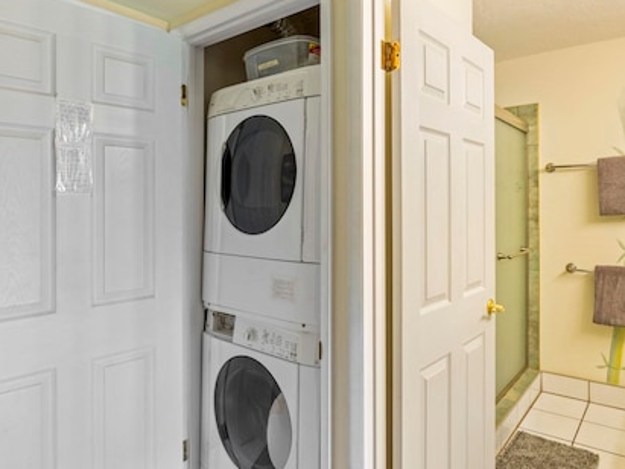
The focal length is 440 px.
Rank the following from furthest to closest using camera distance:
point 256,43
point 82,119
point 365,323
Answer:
1. point 256,43
2. point 82,119
3. point 365,323

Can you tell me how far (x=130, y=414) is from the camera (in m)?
1.73

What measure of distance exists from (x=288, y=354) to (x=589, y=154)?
2.43 meters

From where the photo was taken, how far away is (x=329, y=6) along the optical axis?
130cm

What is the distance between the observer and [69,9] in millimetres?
1507

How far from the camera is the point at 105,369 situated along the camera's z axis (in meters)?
1.66

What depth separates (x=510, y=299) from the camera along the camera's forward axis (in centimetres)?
280

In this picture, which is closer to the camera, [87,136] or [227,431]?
[87,136]

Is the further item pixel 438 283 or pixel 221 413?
pixel 221 413

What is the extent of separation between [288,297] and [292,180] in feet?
1.35

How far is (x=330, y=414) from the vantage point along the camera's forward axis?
1387 millimetres

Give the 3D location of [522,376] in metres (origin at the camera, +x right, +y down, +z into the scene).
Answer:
(1.47, 0.99, 2.98)

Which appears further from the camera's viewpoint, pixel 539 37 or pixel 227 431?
pixel 539 37

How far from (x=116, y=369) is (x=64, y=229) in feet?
1.74

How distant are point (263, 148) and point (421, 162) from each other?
0.62 m

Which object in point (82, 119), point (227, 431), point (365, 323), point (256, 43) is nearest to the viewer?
point (365, 323)

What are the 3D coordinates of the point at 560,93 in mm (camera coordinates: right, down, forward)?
(1711, -970, 2807)

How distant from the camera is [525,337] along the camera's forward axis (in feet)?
10.1

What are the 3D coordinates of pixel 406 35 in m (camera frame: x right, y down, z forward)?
(0.29, -0.61, 1.29)

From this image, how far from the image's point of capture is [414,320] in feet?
4.48

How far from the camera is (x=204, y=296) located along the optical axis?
1.91 meters

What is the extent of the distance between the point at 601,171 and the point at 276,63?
223cm

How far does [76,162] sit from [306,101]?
79cm
